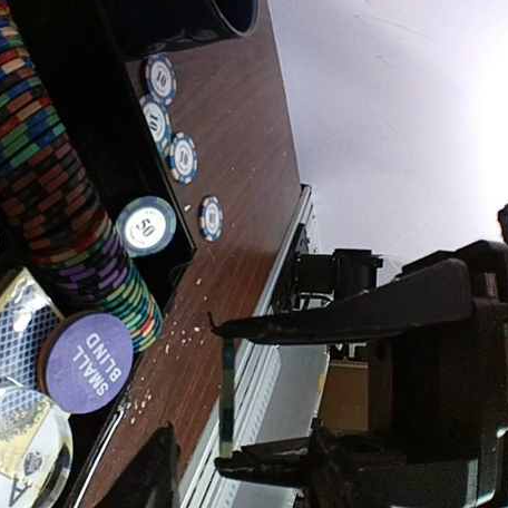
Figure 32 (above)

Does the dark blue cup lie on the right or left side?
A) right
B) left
B

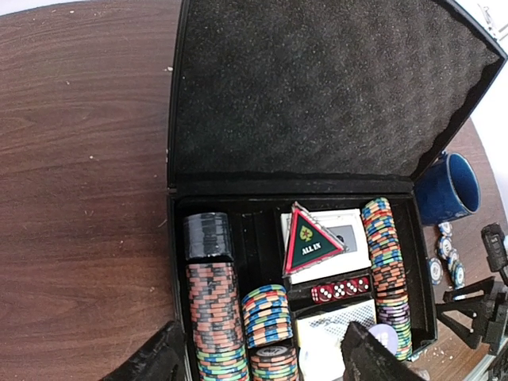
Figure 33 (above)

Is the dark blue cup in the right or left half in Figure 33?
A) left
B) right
B

